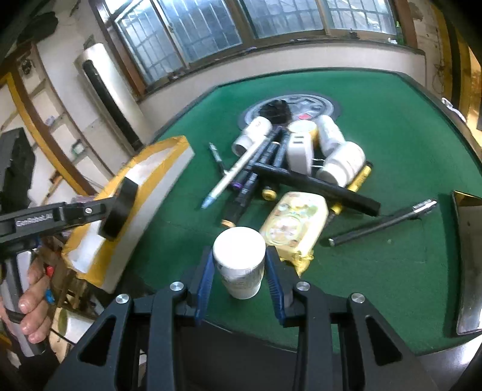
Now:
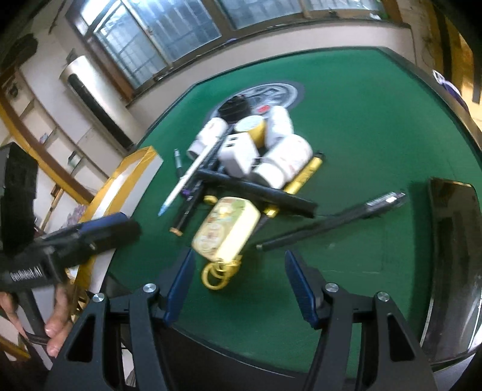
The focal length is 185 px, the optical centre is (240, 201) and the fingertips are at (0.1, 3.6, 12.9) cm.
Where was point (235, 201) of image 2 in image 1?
[305, 196]
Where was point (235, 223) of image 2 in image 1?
[312, 216]
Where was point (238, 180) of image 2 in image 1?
[304, 176]
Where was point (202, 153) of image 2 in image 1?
[250, 148]
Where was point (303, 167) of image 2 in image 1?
[358, 172]
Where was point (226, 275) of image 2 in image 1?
[300, 269]
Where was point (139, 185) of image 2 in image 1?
[170, 175]
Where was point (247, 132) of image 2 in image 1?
[308, 133]
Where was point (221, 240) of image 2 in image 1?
[300, 233]
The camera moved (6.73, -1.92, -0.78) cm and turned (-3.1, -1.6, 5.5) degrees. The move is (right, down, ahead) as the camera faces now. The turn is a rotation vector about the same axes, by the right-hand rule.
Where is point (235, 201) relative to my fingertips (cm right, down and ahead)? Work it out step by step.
Same point in image 1: (305, 196)
Lens distortion: small
Without the rotation = (305, 196) rotated by (3.1, 1.6, -5.5) degrees = (310, 179)
Parallax in x = 310 - 235 = 75 px
Pixels from centre = 310 - 240 = 70 px
Depth = (focal length × move right - pixels from centre × move ahead) / parallax = (185 × 6.73 - 70 × (-0.78)) / 75 = (1245.05 - (-54.6)) / 75 = 1299.65 / 75 = 17.3 cm
Right of the camera = (x - centre x) × depth / focal length = (235 - 240) × 17.3 / 185 = -0.5 cm
Down from the camera = (y - centre y) × depth / focal length = (201 - 201) × 17.3 / 185 = 0.0 cm
Offset = (right, down, depth) - fingertips = (-0.5, 0.0, 17.3) - (0.1, 3.6, 12.9) = (-0.6, -3.6, 4.4) cm
Between the fingers? no
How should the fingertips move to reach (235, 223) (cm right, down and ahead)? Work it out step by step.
Same point in image 1: (312, 216)
Lens distortion: small
Without the rotation = (312, 216) rotated by (3.1, 1.6, -5.5) degrees = (319, 199)
Parallax in x = 319 - 235 = 84 px
Pixels from centre = 319 - 240 = 79 px
Depth = (focal length × move right - pixels from centre × move ahead) / parallax = (185 × 6.73 - 79 × (-0.78)) / 84 = (1245.05 - (-61.62)) / 84 = 1306.67 / 84 = 15.6 cm
Right of the camera = (x - centre x) × depth / focal length = (235 - 240) × 15.6 / 185 = -0.4 cm
Down from the camera = (y - centre y) × depth / focal length = (223 - 201) × 15.6 / 185 = 1.9 cm
Offset = (right, down, depth) - fingertips = (-0.4, 1.9, 15.6) - (0.1, 3.6, 12.9) = (-0.5, -1.7, 2.7) cm
Between the fingers? no
